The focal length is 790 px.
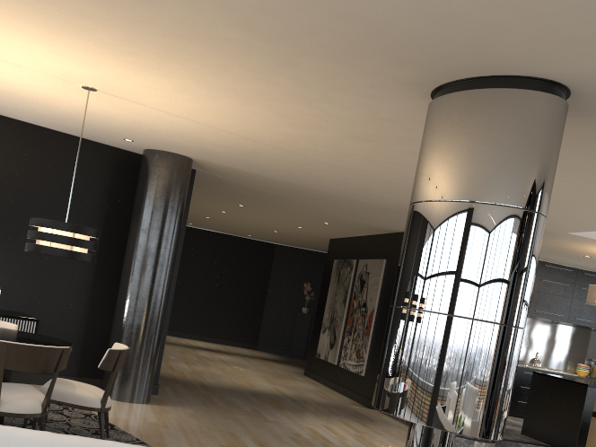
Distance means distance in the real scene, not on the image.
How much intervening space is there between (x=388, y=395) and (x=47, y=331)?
17.2 ft

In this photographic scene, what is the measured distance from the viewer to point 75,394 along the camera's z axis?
588 cm

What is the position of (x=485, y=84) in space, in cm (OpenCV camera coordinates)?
(97, -71, 430)

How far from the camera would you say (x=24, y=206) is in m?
8.30

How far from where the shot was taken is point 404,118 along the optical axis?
17.8 feet

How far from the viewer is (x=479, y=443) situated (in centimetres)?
894

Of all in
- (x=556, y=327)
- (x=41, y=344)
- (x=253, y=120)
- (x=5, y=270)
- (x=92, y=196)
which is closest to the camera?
(x=41, y=344)

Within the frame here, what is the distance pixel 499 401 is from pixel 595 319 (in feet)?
31.6

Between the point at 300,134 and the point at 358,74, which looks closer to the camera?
the point at 358,74

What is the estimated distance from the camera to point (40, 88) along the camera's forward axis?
21.4 ft

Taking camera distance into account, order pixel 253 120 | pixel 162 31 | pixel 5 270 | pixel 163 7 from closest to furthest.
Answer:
pixel 163 7
pixel 162 31
pixel 253 120
pixel 5 270

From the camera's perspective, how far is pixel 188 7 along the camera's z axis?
404 centimetres

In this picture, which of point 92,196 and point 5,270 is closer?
point 5,270

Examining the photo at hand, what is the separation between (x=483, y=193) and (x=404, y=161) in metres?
2.72

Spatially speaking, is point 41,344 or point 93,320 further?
point 93,320

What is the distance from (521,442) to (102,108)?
20.6ft

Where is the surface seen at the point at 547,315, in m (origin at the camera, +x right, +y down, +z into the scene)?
(3.96, 1.47, 12.67)

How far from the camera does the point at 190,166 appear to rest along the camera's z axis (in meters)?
8.79

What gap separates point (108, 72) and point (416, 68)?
2322 mm

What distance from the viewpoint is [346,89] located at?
4989 mm

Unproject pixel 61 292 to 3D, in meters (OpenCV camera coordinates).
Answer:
(-2.59, 0.75, 8.55)

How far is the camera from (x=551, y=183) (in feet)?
13.8

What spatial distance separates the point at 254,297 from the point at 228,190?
9091 millimetres
